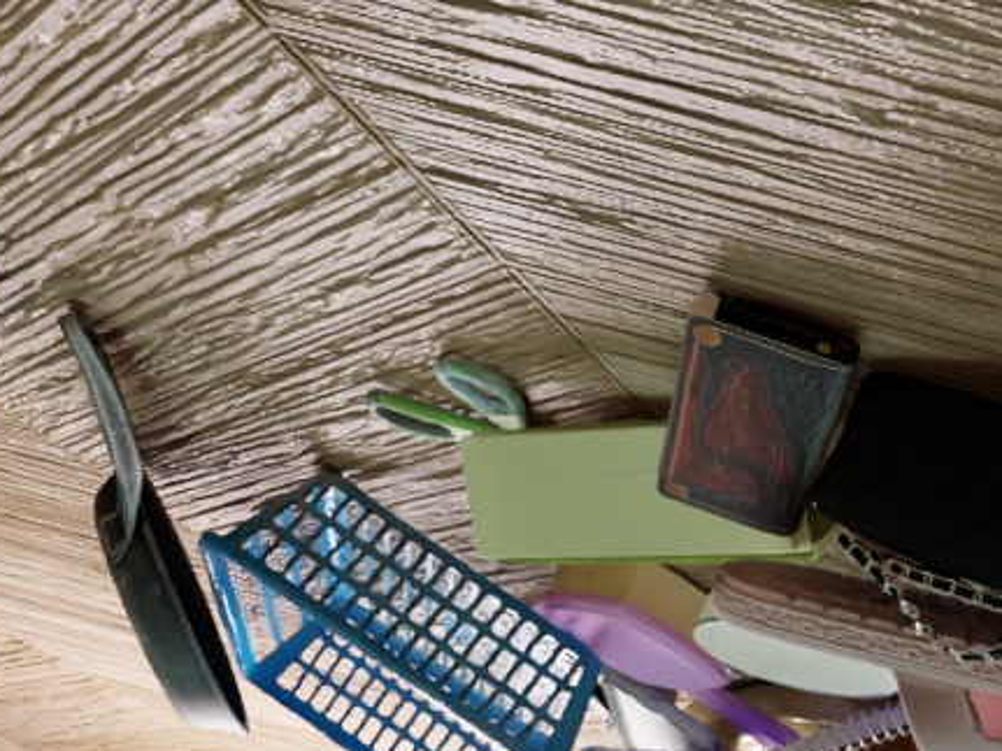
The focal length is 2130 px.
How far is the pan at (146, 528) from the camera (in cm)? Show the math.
Opposite edges: (61, 314), (232, 731)
Real size ~ 26.3 cm
Apparent size = sqrt((232 - 61)**2 + (731 - 314)**2) = 451 px
Depth = focal length * real size / apparent size = 2130 * 26.3 / 451 = 124.2 cm
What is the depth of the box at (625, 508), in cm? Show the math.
Opposite edges: (471, 520), (807, 520)
Real size ~ 16.6 cm
Apparent size = 807 - 471 = 336 px
Depth = focal length * real size / apparent size = 2130 * 16.6 / 336 = 105.2 cm
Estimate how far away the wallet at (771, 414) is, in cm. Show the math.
Opposite edges: (786, 306), (716, 516)
Real size ~ 9.7 cm
Apparent size = sqrt((786 - 716)**2 + (516 - 306)**2) = 221 px
Depth = focal length * real size / apparent size = 2130 * 9.7 / 221 = 93.5 cm
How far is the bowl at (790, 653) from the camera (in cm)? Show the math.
Opposite edges: (697, 618), (893, 695)
Real size ~ 11.5 cm
Apparent size = sqrt((893 - 697)**2 + (695 - 618)**2) = 211 px
Depth = focal length * real size / apparent size = 2130 * 11.5 / 211 = 116.1 cm
